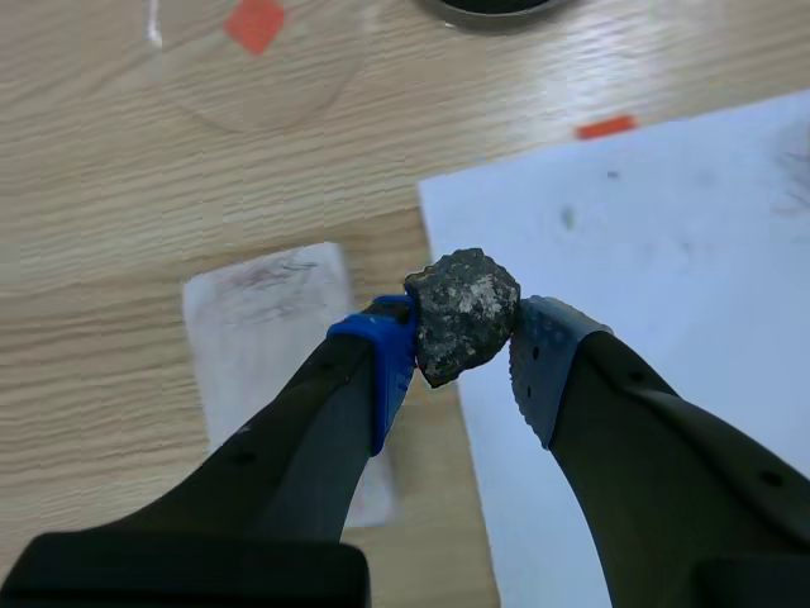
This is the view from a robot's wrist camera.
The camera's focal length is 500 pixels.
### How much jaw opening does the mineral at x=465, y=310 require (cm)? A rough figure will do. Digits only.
3

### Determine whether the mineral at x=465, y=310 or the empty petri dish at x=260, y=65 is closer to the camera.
mineral

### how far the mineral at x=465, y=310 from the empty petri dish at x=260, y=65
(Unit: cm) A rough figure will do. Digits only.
14

